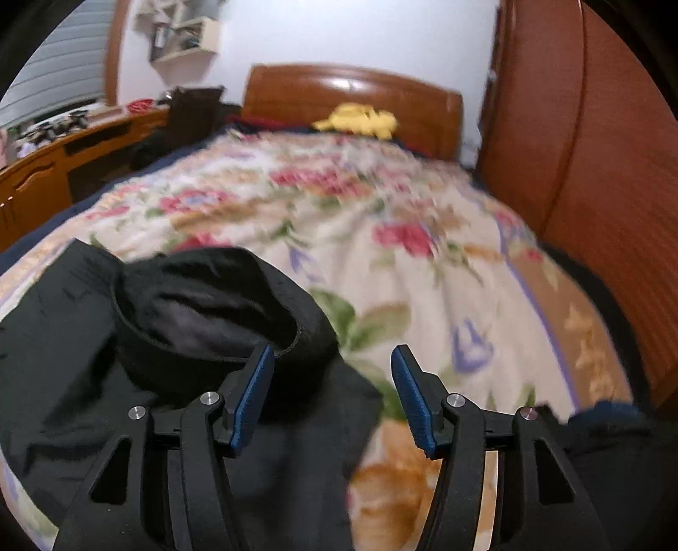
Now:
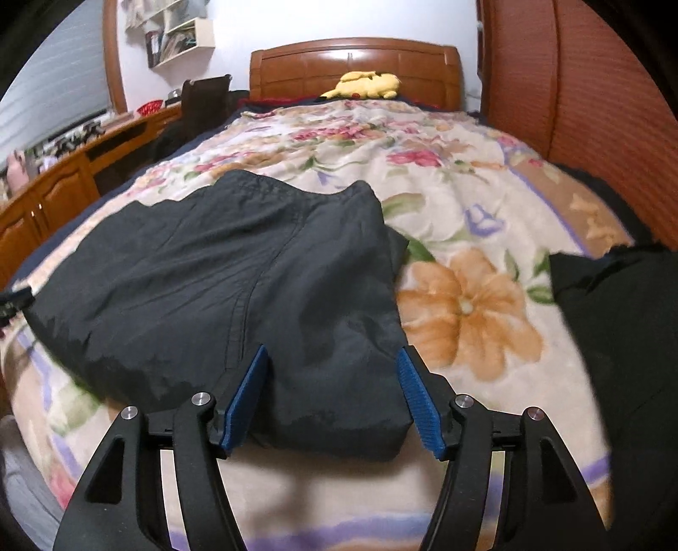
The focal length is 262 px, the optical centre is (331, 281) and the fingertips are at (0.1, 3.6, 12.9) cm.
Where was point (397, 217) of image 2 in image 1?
[374, 348]
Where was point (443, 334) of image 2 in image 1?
[400, 519]
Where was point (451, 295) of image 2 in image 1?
[417, 470]
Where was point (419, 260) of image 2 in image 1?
[391, 420]
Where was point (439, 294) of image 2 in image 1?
[406, 469]
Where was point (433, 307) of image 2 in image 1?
[397, 485]
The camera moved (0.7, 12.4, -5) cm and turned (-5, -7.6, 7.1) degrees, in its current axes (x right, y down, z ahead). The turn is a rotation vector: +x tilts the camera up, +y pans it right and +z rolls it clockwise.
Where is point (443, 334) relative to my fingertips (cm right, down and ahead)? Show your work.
In image 1: (400, 519)
Lens distortion: too large to triangulate
Depth ≈ 19.6 cm
Right of the camera ≈ 9.1 cm
Down from the camera ≈ 4.3 cm
Offset = (right, down, depth) − fingertips = (9.1, 4.3, 19.6) − (0.1, 3.6, 12.9) = (9.0, 0.7, 6.7) cm
Between the fingers? no
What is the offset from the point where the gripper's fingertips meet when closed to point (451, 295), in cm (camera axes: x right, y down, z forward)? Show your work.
In image 1: (417, 470)
Lens distortion: too large to triangulate
Depth ≈ 22.7 cm
Right of the camera ≈ 11.2 cm
Down from the camera ≈ 1.3 cm
Offset = (right, down, depth) − fingertips = (11.2, 1.3, 22.7) − (0.1, 3.6, 12.9) = (11.1, -2.3, 9.8) cm
Between the fingers? no
